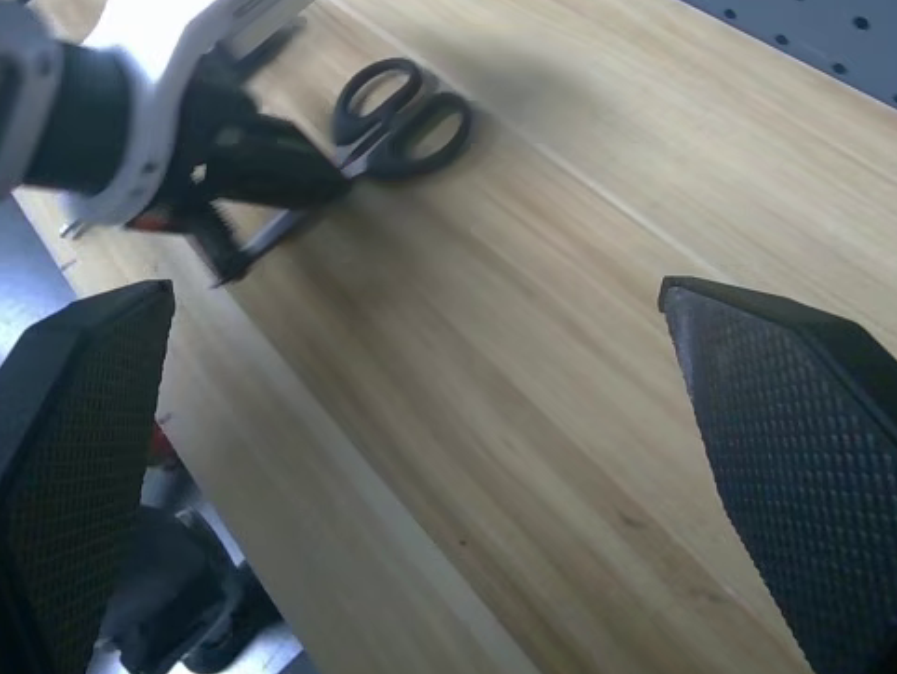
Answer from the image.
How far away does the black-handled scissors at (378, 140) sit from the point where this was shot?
33.2 cm
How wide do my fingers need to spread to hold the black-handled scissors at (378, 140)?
6.5 cm
